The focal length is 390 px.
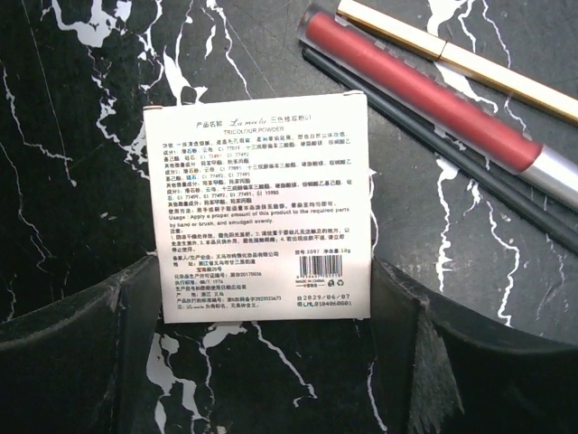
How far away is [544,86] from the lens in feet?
0.45

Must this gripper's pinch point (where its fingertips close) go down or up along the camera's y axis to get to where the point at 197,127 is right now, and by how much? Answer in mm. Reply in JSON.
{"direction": "up", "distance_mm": 50}

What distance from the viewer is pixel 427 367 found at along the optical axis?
8.4cm

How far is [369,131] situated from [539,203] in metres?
0.07

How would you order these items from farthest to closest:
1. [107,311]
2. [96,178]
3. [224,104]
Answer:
[96,178] > [224,104] > [107,311]

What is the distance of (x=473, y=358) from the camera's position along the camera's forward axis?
0.209ft

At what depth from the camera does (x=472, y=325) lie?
0.08 m

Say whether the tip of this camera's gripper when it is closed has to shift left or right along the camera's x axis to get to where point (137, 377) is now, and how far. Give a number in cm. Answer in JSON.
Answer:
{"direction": "left", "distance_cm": 3.6}

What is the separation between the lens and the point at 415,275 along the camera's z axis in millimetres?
153

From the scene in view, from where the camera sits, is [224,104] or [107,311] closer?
[107,311]

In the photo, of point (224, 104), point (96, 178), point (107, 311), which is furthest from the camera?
point (96, 178)

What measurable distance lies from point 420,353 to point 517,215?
89 mm

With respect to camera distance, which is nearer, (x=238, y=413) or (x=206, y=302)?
(x=206, y=302)

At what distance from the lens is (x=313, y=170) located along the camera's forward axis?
0.443 ft

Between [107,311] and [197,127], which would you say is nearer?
[107,311]

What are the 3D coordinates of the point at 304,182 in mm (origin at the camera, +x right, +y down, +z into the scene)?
(5, -12, 136)

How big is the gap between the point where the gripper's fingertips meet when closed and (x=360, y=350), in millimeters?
52

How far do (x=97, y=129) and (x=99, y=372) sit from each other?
0.10 metres

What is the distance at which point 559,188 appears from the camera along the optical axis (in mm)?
136

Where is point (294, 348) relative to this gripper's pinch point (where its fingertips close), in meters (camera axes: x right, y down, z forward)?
(0.012, 0.035, 0.010)

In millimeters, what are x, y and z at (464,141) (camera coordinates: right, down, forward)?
(63, -27, 141)

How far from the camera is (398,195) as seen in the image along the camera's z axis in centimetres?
15.0

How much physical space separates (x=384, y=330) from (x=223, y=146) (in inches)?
3.16

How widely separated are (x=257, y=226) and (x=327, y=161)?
33 mm

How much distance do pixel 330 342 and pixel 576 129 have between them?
0.401ft

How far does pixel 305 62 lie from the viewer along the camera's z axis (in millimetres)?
148

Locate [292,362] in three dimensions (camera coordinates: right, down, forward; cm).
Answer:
(0.1, 6.0, 16.0)
